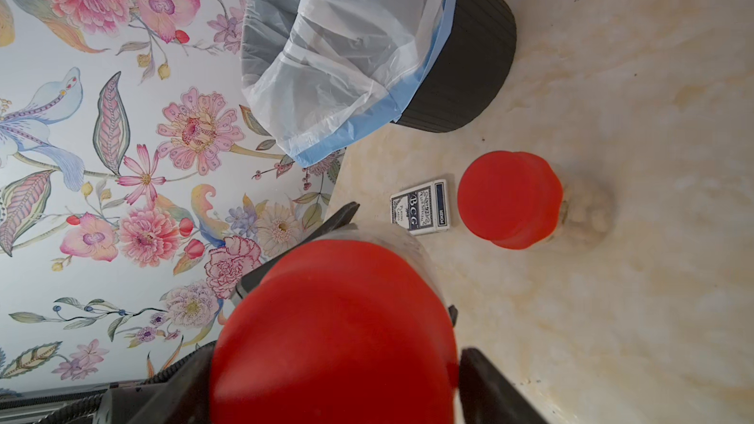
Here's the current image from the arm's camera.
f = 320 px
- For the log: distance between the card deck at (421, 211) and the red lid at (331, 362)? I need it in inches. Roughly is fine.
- 16 inches
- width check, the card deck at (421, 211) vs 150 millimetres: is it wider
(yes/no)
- no
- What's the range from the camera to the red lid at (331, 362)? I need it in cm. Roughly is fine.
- 8 centimetres
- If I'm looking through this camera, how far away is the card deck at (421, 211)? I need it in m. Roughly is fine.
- 0.46 metres
